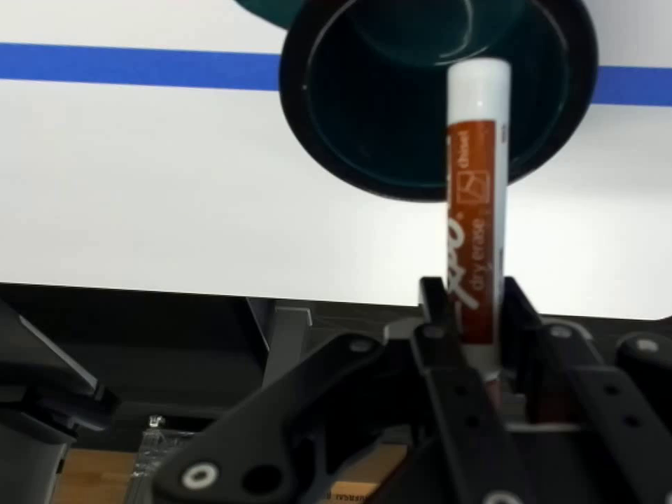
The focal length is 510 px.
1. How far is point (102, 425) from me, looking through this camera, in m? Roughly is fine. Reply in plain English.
From the viewpoint of this photo, point (102, 425) is 1.38 m away.
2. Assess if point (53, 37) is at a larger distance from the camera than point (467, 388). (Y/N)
Y
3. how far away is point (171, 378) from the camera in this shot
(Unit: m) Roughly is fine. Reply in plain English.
Measured from the camera, point (171, 378) is 1.14 m away.
